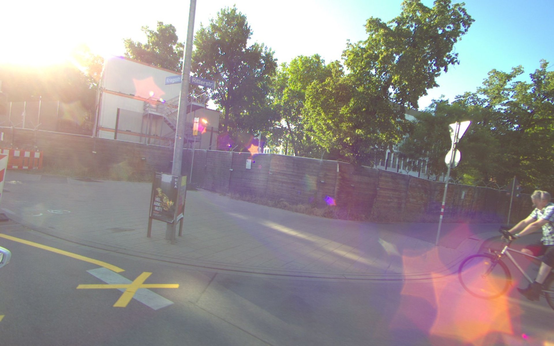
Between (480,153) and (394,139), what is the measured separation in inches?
316

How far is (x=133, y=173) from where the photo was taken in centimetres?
1677

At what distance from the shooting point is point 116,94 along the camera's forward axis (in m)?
22.3

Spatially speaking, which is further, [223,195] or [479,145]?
[479,145]

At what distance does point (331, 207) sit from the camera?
11.3 meters

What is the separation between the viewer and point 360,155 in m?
11.4

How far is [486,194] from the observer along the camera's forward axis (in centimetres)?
1934

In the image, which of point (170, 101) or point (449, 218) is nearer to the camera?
point (449, 218)

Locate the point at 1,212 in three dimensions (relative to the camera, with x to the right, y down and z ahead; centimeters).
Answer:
(-611, 68, 628)

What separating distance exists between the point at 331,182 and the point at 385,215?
317cm

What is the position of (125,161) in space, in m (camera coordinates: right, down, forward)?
(-8.85, -1.05, 16.54)

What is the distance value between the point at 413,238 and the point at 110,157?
15.8 meters

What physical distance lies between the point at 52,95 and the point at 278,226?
33.6 m

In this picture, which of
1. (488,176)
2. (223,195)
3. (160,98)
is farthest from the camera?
(488,176)

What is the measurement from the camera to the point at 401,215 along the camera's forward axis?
13.4 meters

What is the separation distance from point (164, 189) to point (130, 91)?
2107 cm

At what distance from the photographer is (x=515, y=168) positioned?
2372 centimetres

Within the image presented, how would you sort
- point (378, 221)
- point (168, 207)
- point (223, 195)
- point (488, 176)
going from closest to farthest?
point (168, 207) → point (378, 221) → point (223, 195) → point (488, 176)

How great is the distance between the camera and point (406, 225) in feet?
40.3

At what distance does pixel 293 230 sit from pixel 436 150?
47.3 feet

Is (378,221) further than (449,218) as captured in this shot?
No

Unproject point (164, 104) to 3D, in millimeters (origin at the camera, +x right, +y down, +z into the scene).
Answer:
(-8895, -5732, 22149)

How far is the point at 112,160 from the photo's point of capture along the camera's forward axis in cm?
1615
